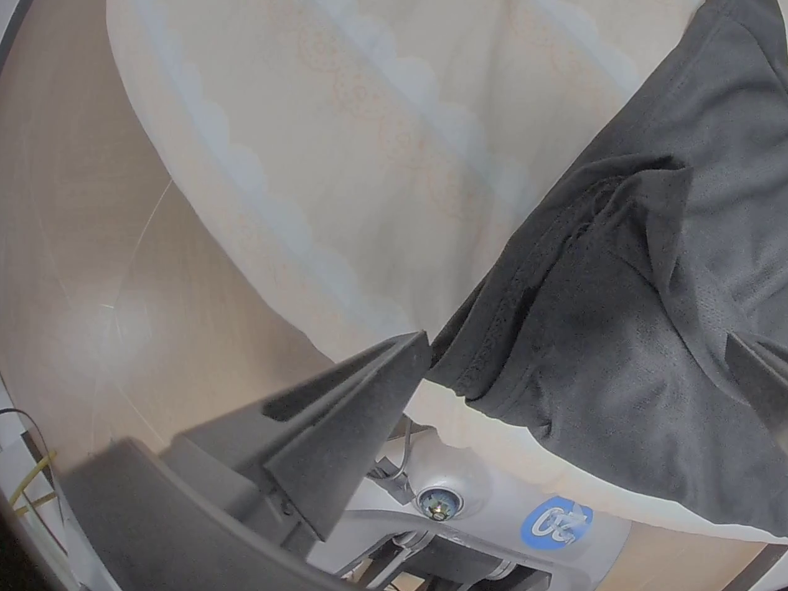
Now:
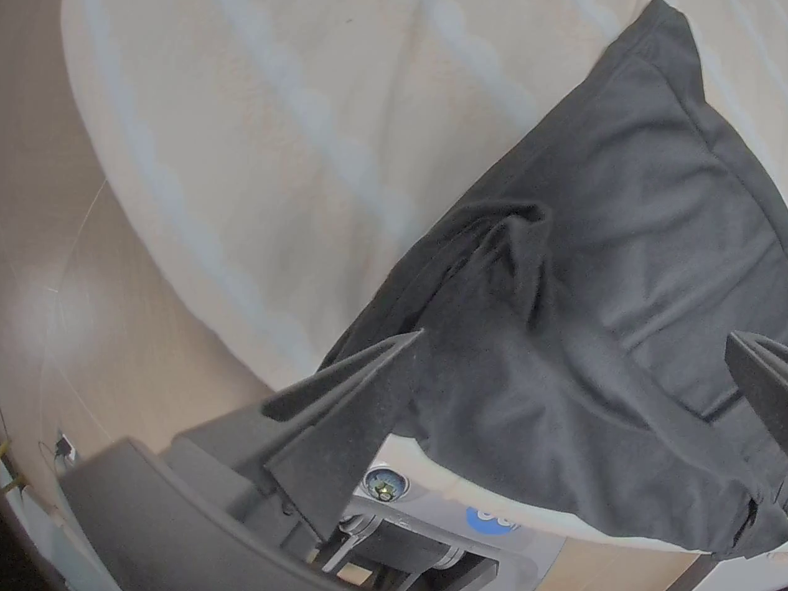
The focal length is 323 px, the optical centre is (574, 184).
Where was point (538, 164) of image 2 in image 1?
[646, 126]
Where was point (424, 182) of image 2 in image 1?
[534, 148]
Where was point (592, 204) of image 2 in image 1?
[701, 166]
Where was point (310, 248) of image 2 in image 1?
[412, 224]
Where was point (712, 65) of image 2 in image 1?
out of view
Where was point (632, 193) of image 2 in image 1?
[736, 155]
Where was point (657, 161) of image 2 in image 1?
[755, 123]
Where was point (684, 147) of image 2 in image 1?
[777, 109]
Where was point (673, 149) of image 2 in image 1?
[768, 111]
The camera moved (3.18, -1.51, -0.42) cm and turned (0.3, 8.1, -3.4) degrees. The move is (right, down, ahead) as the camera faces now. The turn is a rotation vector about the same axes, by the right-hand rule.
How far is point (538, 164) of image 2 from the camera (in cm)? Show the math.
Same point in image 1: (646, 126)
Lens distortion: small
With the camera's turn undone = (646, 126) rotated by (-0.3, -8.1, 3.4) degrees = (602, 132)
Shift in x = 602 − 538 = 64 px
Pixels from centre = 602 − 574 = 28 px
Depth = (focal length × move right − pixels from centre × move ahead) ÷ shift = (323 × 3.18 − 28 × (-0.42)) ÷ 64 = (1027.14 − (-11.76)) ÷ 64 = 1038.9 ÷ 64 = 16.2 cm
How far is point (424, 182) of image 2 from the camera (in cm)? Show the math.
Same point in image 1: (534, 148)
Lens distortion: too large to triangulate
Depth ≈ 13.6 cm
